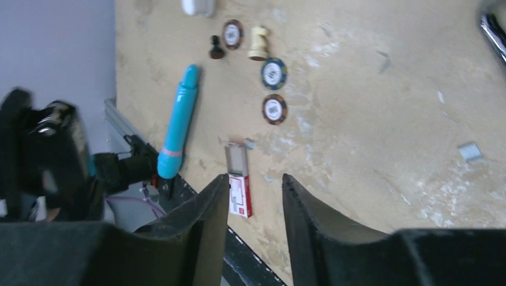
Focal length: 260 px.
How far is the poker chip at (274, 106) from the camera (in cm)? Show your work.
True size ≈ 3.9 cm
Edge pixels: (274, 94), (274, 124)
Size in pixels = 124 − 94 = 30 px
Depth = focal length × true size ÷ size in pixels = 260 × 3.9 ÷ 30 = 33.8 cm
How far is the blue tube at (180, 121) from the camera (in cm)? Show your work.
True size ≈ 3.4 cm
Edge pixels: (170, 119), (189, 123)
Size in pixels = √((189 − 170)² + (123 − 119)²) = 19 px
Depth = focal length × true size ÷ size in pixels = 260 × 3.4 ÷ 19 = 46.5 cm
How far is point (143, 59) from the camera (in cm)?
55.5
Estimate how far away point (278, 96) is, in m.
0.33
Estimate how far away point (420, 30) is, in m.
0.21
